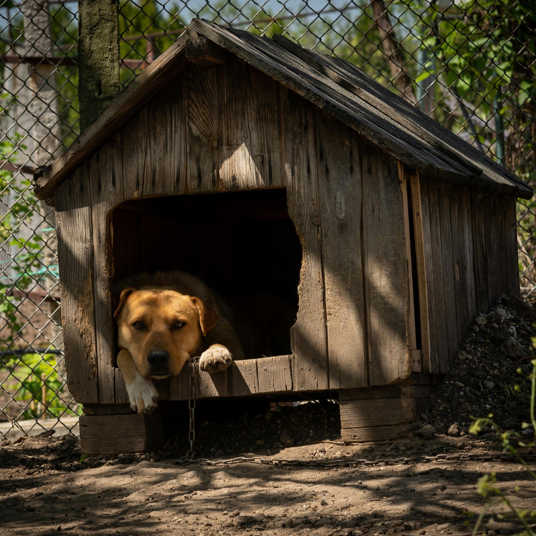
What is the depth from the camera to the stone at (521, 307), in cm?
503.5
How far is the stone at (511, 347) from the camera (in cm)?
456.2
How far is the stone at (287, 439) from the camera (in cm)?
428.1
